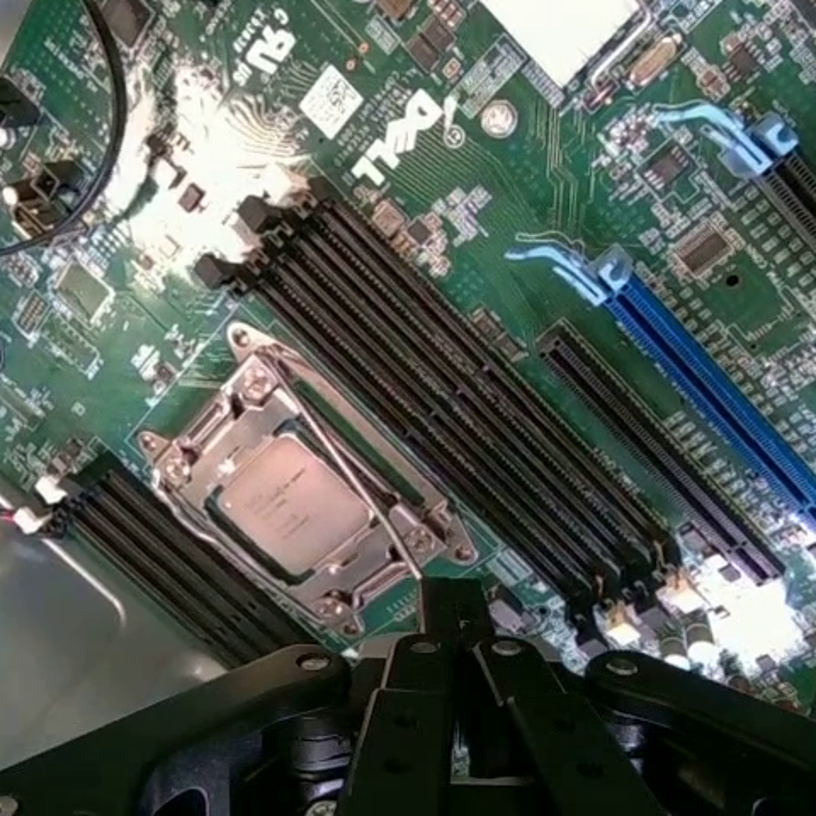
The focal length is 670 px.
**Question:** Looking at the picture, what's the actual width of the cpu?
**Answer:** around 40 millimetres

**Question:** closer to camera: the board or the cpu?
**Answer:** the board

